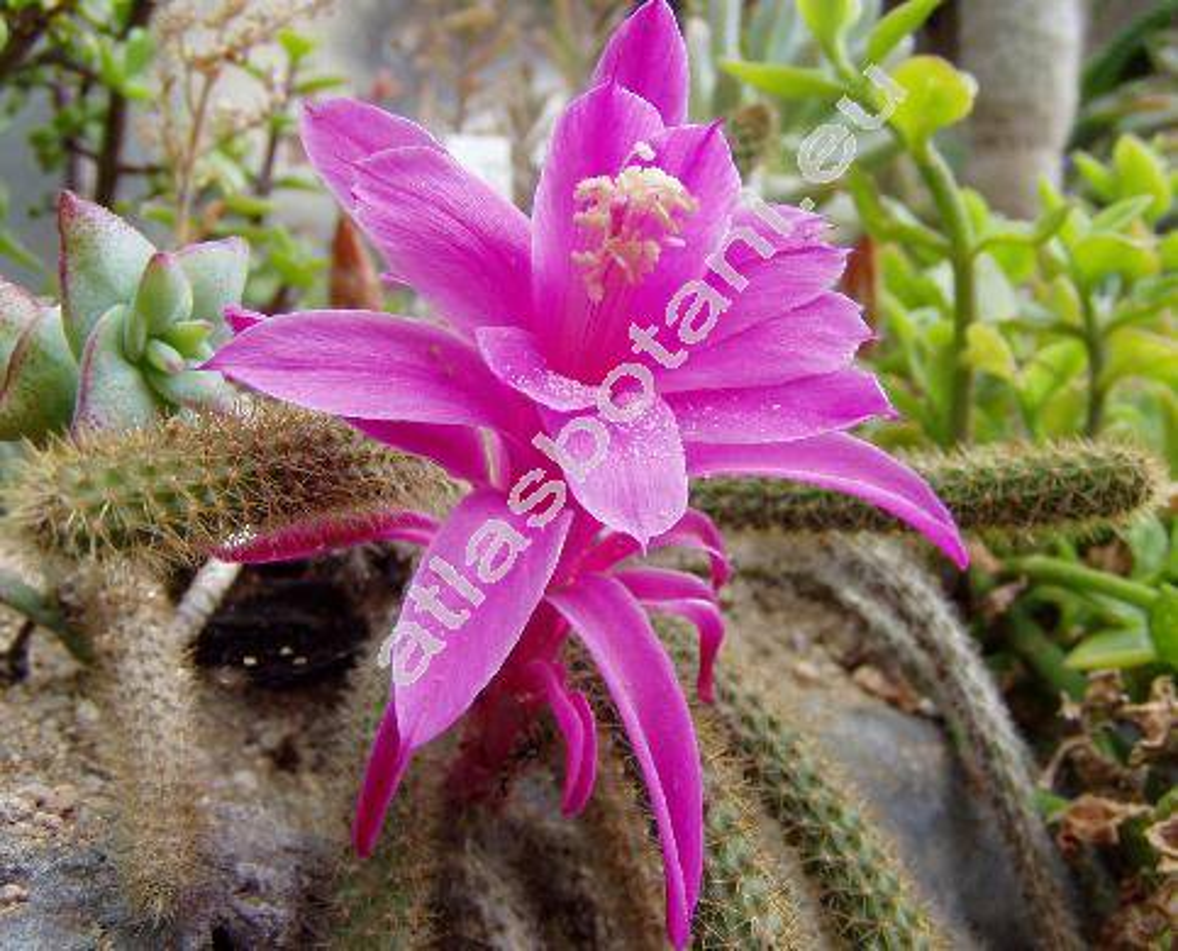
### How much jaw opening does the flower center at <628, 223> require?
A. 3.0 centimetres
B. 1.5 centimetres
B

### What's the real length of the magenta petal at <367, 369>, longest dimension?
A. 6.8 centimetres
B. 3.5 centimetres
B

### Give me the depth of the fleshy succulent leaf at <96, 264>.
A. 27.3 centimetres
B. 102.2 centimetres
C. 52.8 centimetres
A

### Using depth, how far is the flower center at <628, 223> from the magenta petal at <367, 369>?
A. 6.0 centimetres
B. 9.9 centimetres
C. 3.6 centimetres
C

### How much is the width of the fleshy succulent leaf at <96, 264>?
1.2 centimetres.

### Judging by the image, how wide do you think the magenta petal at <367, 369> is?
1.2 centimetres.

